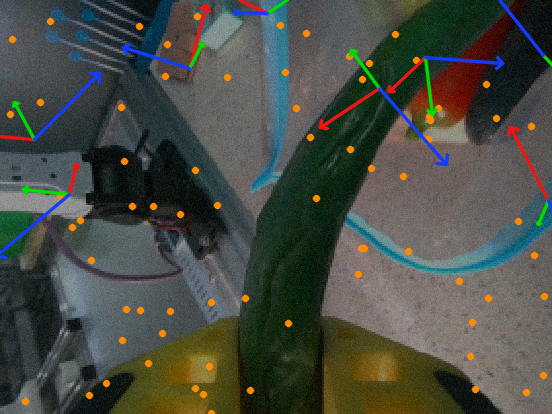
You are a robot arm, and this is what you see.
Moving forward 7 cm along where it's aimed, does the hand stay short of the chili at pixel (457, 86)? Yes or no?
Yes.
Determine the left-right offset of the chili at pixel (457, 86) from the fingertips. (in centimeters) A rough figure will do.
Right 10 cm.
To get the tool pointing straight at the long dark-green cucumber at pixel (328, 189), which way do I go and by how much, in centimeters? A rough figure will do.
Right 1 cm / up 5 cm.
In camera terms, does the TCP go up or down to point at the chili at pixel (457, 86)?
Up.
